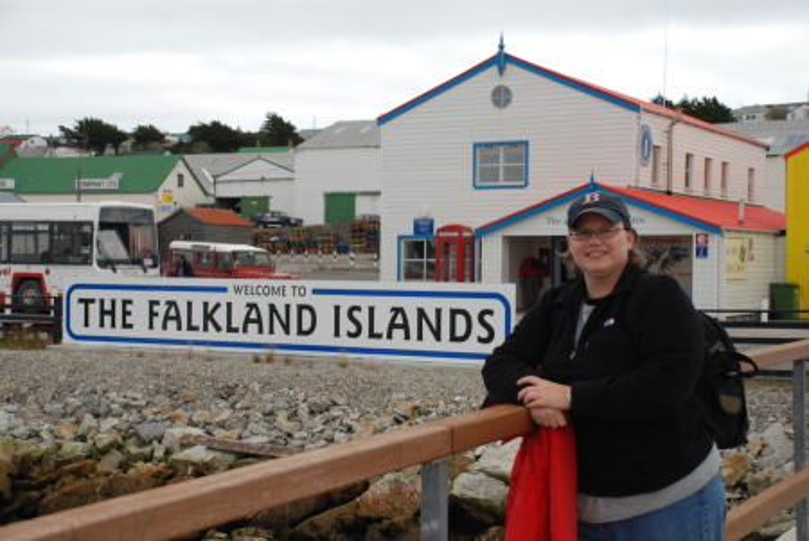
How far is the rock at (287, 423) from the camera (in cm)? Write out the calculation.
Edges: (277, 415), (297, 432)
Real size ≈ 33.2 cm
Size in pixels = √((297 − 277)² + (432 − 415)²) = 26 px
Focal length ≈ 980 px
Depth = focal length × real size ÷ size in pixels = 980 × 33.2 ÷ 26 = 1251.4 cm
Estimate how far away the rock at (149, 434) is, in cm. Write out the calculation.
Edges: (135, 434), (168, 425)
Real size ≈ 41.9 cm
Size in pixels = √((168 − 135)² + (434 − 425)²) = 34 px
Depth = focal length × real size ÷ size in pixels = 980 × 41.9 ÷ 34 = 1207.7 cm
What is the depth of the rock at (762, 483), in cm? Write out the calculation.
Edges: (747, 489), (781, 472)
Real size ≈ 35.8 cm
Size in pixels = √((781 − 747)² + (489 − 472)²) = 38 px
Depth = focal length × real size ÷ size in pixels = 980 × 35.8 ÷ 38 = 923.3 cm
